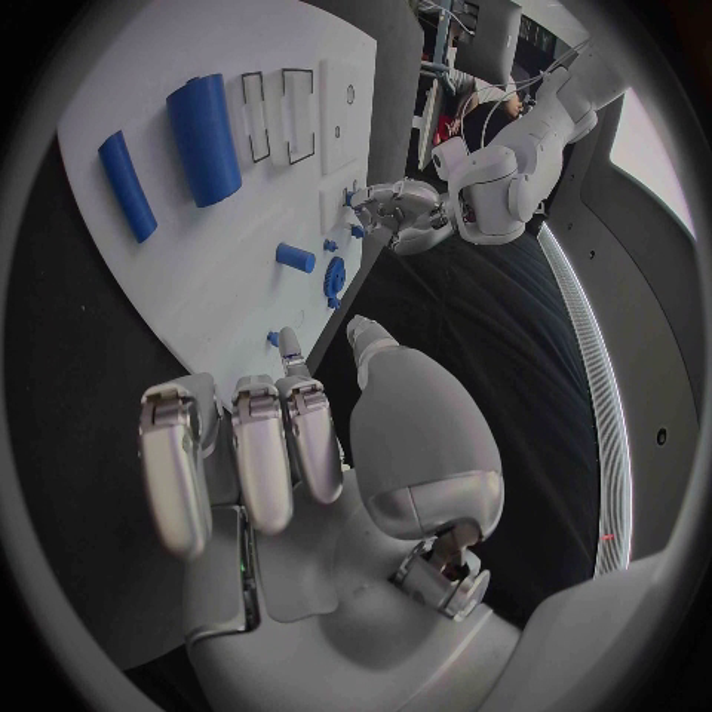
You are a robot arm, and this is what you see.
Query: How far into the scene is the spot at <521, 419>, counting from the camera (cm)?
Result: roughly 67.5 centimeters
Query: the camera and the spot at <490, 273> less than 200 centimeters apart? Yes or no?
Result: yes
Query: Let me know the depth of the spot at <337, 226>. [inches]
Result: roughly 11.6 inches
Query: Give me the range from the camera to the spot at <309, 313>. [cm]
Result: roughly 31.0 centimeters
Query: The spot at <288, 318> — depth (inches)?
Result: roughly 9.6 inches
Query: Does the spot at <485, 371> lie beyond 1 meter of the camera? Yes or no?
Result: no
